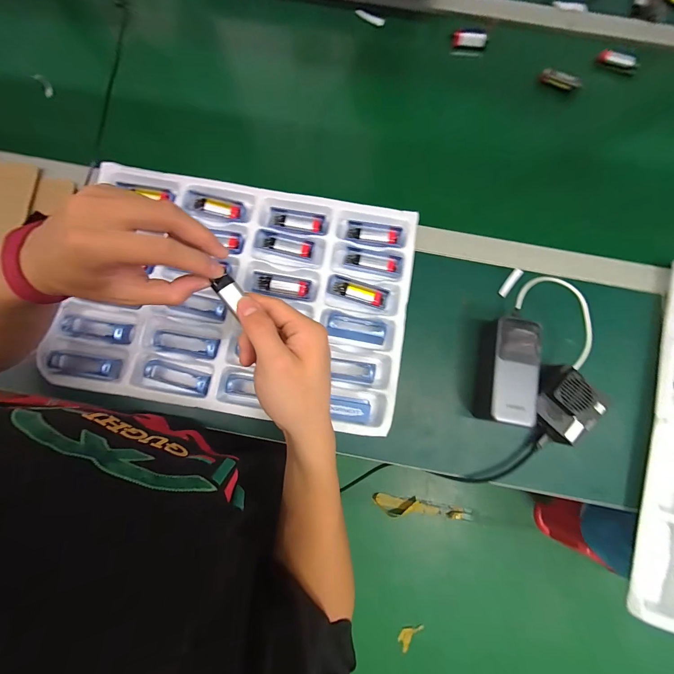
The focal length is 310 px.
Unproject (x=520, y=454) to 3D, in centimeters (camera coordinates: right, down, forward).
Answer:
(23.3, 15.0, 39.1)

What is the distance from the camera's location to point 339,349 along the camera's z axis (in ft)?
1.351

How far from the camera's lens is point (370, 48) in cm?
55.1

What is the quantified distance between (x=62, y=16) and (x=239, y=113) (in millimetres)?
314

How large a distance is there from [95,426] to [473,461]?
41.4cm

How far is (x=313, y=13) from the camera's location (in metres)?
0.547

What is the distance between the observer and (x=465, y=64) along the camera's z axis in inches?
21.22

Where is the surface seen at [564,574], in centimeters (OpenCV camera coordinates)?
(130.5, 136.7, 176.7)

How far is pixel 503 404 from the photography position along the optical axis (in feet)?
1.194

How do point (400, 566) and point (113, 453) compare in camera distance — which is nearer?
point (113, 453)

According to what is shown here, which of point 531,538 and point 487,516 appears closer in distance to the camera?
point 487,516

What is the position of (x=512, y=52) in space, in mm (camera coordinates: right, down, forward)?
(294, -475, 514)

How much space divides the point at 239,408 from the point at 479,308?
0.355 metres

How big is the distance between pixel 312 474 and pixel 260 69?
0.741 m

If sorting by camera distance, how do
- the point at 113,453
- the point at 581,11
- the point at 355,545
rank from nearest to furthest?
1. the point at 113,453
2. the point at 581,11
3. the point at 355,545

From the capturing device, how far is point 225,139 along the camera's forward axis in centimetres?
70.8

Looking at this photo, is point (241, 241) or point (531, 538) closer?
point (241, 241)

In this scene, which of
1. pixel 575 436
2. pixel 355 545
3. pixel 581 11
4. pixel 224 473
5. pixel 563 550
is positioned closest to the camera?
pixel 224 473

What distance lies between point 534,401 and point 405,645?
1.094m

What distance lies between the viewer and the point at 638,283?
435 millimetres

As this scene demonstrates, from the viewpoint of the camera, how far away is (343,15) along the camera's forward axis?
53.9cm

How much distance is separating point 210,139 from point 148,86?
5.35 inches

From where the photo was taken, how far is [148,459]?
0.253m
